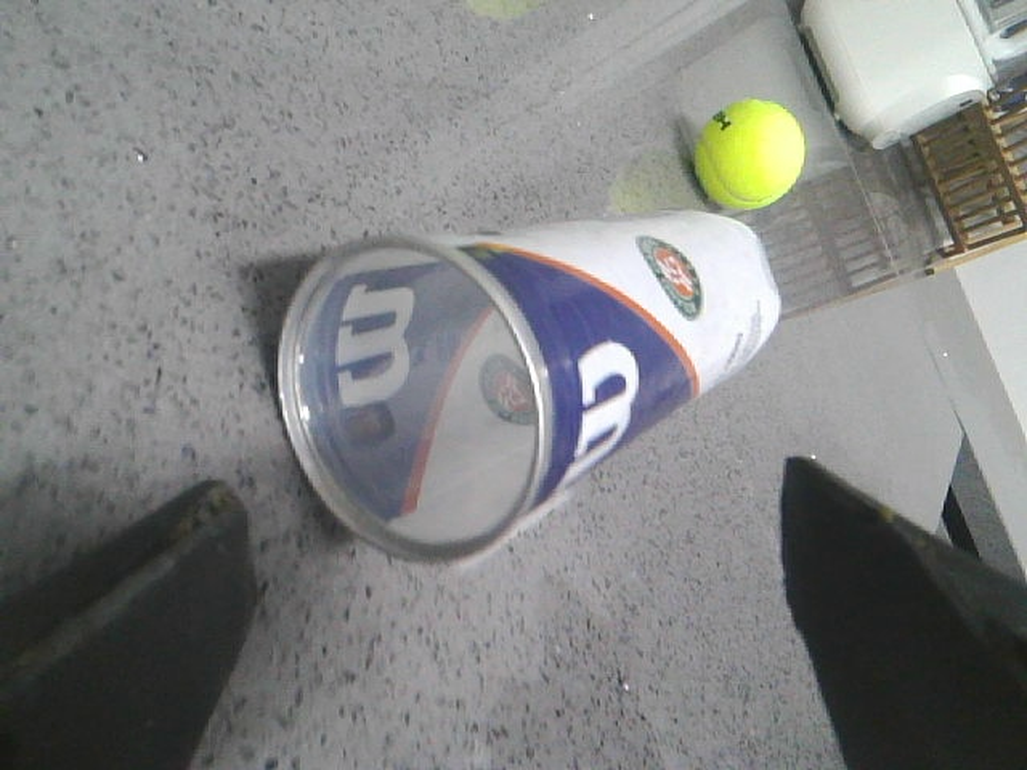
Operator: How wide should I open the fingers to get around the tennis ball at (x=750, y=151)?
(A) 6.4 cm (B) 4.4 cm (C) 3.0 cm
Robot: A
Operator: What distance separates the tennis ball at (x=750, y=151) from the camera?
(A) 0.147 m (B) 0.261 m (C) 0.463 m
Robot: C
